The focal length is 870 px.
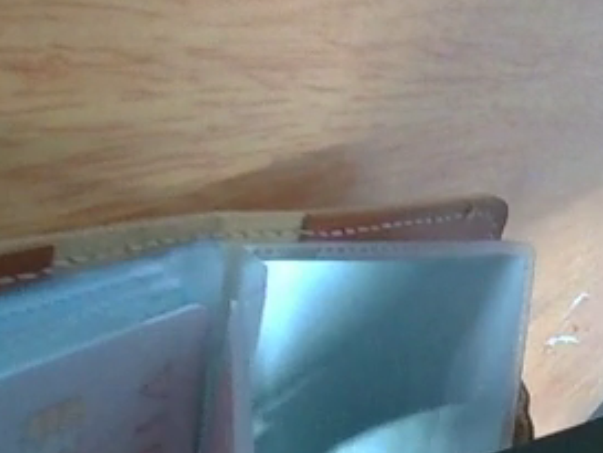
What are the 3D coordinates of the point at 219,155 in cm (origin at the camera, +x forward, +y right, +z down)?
(12.6, -1.1, -1.0)

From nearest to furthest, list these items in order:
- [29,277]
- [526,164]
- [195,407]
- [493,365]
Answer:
[29,277] < [195,407] < [493,365] < [526,164]

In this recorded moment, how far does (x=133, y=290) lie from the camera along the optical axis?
106 mm

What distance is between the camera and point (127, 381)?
105mm

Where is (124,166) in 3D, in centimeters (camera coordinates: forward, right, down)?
(11.1, -2.2, -0.7)

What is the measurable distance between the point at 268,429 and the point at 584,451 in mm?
52

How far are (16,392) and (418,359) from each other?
0.075 meters

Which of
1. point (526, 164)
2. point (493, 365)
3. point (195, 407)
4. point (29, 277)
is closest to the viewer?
point (29, 277)

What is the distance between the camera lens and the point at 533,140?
9.15 inches

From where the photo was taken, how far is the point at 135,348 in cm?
10.6

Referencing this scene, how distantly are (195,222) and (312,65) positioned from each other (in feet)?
0.114

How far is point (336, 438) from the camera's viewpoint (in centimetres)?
14.4

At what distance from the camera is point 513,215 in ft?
0.781

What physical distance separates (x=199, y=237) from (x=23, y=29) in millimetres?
36

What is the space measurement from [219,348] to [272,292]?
0.040 ft

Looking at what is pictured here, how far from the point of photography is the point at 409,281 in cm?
14.0

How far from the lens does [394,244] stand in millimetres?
139

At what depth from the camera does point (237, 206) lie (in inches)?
5.23

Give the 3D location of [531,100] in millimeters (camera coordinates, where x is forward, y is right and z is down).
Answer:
(224, 59, -32)

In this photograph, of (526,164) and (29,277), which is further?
(526,164)

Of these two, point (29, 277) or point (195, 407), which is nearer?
point (29, 277)

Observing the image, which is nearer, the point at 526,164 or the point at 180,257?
the point at 180,257

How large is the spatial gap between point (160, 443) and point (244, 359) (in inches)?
0.69
